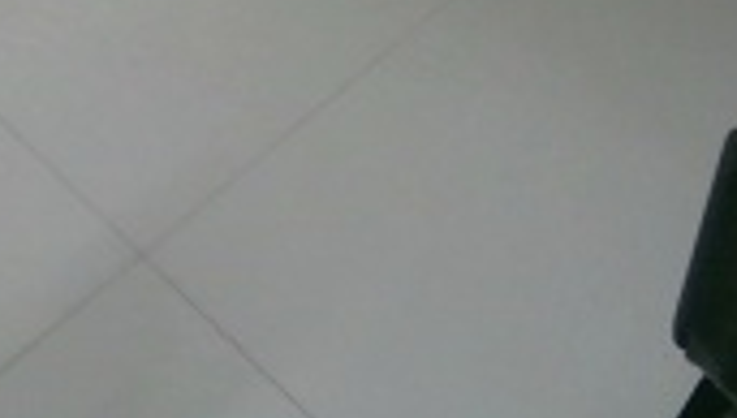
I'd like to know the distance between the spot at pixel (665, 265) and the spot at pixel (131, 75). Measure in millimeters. 141
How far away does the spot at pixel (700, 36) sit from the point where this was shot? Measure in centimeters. 31.3
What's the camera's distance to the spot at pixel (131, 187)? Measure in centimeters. 20.5
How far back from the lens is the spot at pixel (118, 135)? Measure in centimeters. 21.1
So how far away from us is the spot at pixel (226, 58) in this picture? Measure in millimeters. 235
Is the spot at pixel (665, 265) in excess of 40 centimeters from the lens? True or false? false
